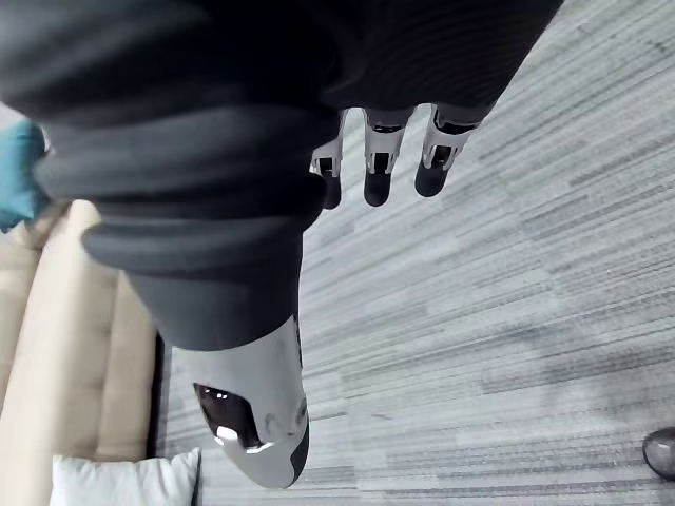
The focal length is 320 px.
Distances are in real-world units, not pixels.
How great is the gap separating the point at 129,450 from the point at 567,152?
1371 mm

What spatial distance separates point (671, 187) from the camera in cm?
44.1

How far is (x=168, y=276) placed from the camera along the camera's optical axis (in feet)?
0.183

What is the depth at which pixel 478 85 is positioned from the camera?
84 mm

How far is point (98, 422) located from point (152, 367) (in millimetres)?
229

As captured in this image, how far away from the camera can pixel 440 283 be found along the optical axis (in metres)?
0.627

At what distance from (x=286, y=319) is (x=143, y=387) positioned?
4.229 feet

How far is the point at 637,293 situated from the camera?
0.436m

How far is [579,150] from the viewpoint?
1.727 feet

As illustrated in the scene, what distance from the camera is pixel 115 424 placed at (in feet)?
3.291

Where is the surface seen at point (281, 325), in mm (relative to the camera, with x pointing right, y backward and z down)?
(-10, -68, 13)

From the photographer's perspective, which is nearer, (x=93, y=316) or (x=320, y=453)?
(x=320, y=453)

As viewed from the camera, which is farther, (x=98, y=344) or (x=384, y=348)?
(x=98, y=344)

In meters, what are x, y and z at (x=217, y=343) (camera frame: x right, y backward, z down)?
(-0.022, -0.062, 0.015)

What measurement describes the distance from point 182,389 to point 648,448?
121.0 cm

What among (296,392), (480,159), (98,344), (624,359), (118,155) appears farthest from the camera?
(98,344)

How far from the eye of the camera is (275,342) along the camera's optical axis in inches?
2.68

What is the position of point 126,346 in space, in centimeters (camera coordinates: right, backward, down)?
(-71.7, -112.6, 28.5)

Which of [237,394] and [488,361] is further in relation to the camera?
[488,361]

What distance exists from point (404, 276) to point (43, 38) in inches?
26.70

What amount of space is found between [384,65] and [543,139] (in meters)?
0.646

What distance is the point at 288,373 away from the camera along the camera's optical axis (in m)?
0.074

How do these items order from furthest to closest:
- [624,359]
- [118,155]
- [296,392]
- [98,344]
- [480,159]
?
[98,344] > [480,159] > [624,359] > [296,392] > [118,155]
